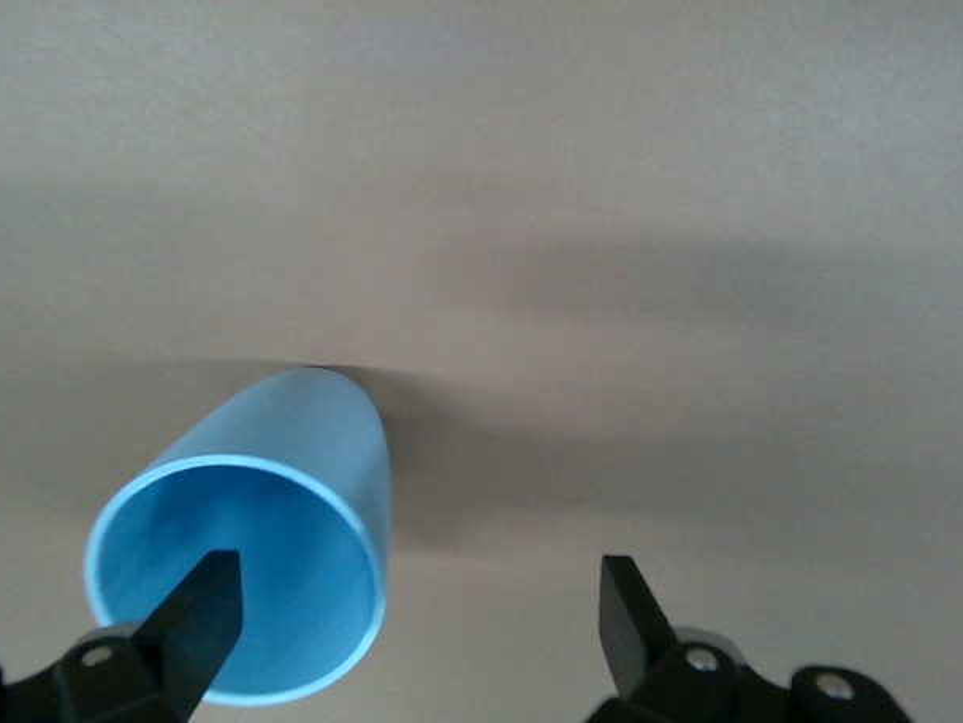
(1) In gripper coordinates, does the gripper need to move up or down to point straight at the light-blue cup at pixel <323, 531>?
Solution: down
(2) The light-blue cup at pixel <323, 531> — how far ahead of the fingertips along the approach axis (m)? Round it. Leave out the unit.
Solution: 0.07
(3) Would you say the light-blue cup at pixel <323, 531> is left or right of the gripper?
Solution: left
